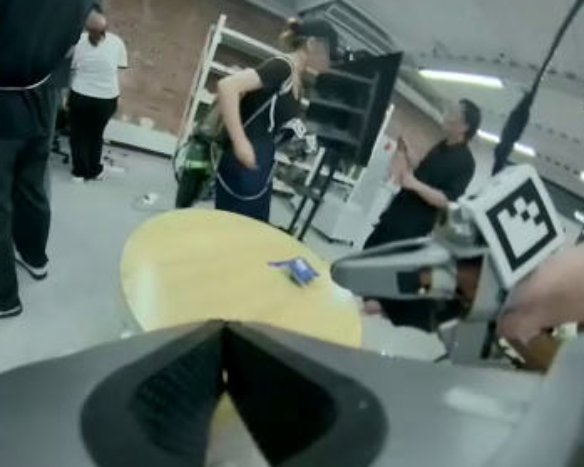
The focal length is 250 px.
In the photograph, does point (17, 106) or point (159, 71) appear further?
point (159, 71)

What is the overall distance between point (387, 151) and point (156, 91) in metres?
3.954

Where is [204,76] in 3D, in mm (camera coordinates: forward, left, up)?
(2383, 910, 1781)

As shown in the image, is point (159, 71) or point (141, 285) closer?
point (141, 285)

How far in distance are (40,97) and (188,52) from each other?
2.965 metres

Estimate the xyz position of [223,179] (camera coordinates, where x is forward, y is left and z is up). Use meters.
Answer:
(1.126, 0.314, 0.249)

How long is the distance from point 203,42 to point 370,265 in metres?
3.701

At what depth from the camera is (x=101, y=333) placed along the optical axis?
882mm

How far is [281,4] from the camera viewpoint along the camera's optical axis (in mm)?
2768

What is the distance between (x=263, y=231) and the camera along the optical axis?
824 millimetres

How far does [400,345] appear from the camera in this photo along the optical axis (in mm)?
1924

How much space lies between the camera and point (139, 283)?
40.9cm

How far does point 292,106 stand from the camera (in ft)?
3.605

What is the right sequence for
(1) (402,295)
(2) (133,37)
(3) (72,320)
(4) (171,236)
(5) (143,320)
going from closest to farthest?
(1) (402,295) → (5) (143,320) → (4) (171,236) → (3) (72,320) → (2) (133,37)

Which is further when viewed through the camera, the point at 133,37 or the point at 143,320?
the point at 133,37

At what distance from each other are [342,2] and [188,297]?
11.772 ft

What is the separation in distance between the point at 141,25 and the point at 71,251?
300.3cm

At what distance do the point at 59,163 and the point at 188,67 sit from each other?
2.092m

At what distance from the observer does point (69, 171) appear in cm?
170.7

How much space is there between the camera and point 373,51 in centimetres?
325.5

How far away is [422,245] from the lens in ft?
0.810

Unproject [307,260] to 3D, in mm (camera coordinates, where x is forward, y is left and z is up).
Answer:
(792, -47, -82)

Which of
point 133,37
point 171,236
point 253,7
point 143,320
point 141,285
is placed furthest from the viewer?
point 253,7
